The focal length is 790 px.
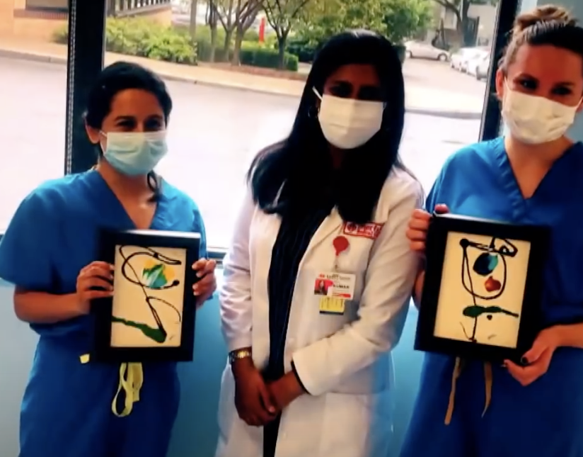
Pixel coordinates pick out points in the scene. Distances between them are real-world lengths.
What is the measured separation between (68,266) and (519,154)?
0.82 metres

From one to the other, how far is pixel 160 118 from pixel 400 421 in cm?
87

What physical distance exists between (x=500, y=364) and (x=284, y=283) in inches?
15.9

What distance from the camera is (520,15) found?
1394 mm

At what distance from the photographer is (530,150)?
1.37m

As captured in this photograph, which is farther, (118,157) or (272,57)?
(272,57)

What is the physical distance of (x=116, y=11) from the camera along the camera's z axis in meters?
1.83

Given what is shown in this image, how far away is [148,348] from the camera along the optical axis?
1385 mm

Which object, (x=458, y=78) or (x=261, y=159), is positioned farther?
(x=458, y=78)

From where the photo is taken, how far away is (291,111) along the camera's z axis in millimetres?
1972

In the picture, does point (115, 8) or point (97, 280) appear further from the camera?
point (115, 8)

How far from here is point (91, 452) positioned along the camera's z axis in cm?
141

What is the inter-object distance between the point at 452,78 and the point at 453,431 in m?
0.92

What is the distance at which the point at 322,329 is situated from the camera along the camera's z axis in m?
1.43

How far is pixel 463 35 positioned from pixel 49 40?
0.97 metres

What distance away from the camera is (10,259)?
1.42m

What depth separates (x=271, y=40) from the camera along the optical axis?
1912 millimetres

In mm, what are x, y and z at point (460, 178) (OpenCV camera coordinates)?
(302, -90, 1411)

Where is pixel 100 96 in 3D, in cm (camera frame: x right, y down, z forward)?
(-34, -23, 142)

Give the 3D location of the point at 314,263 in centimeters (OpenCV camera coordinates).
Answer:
(4, 6, 141)

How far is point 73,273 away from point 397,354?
0.75m
